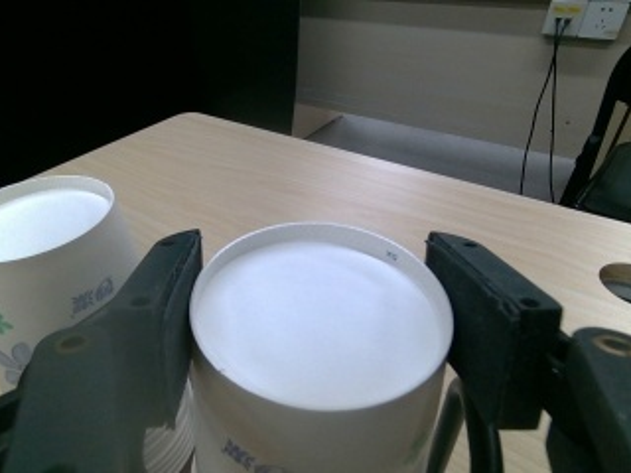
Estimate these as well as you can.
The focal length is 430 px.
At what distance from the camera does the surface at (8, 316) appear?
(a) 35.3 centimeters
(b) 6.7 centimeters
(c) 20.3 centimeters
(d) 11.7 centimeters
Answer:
(d)
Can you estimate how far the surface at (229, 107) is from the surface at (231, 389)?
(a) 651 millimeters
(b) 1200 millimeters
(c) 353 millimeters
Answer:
(b)
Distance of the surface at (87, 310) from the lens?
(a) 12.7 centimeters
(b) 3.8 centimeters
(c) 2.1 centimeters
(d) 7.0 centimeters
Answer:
(a)
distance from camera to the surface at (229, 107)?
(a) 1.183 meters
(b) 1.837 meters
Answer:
(a)
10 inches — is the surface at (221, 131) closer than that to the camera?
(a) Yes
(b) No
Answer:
(b)
